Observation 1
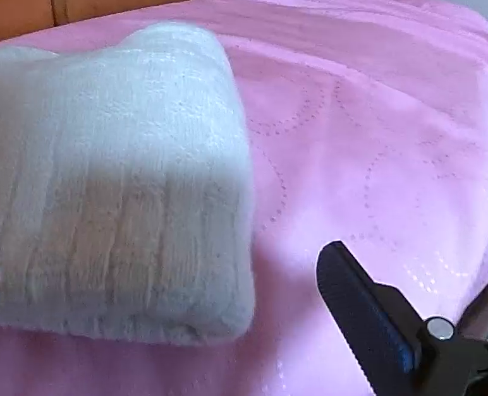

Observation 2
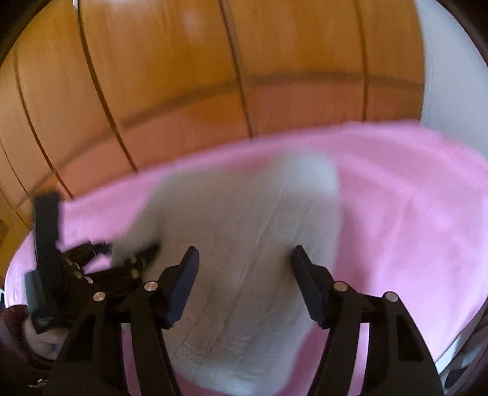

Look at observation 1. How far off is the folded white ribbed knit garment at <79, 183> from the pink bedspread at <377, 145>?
249 millimetres

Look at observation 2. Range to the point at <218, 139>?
513 millimetres

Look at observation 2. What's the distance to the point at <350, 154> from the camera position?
334 millimetres

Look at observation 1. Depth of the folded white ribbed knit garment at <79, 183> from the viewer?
162 millimetres

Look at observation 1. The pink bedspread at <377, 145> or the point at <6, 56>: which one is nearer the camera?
The point at <6, 56>

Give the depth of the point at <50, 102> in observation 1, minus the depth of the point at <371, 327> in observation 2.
129 millimetres

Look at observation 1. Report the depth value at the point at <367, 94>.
383 millimetres

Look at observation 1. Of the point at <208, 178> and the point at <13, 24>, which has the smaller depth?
The point at <208, 178>

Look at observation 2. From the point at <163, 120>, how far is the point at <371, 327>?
566 millimetres

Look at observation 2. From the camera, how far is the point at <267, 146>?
424 millimetres

